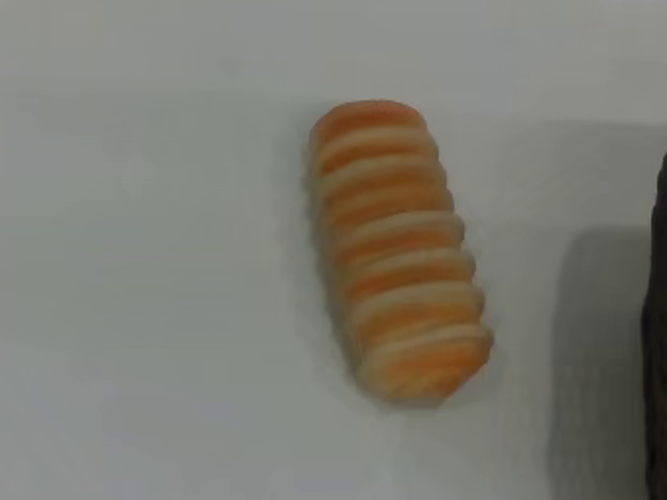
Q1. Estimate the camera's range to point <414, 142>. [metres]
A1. approx. 0.558 m

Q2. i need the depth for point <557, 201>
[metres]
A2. approx. 0.602 m

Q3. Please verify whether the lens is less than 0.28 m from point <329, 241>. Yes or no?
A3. no

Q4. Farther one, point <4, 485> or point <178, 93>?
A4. point <178, 93>

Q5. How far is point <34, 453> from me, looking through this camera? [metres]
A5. approx. 0.497 m

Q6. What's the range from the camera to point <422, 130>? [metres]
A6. approx. 0.569 m

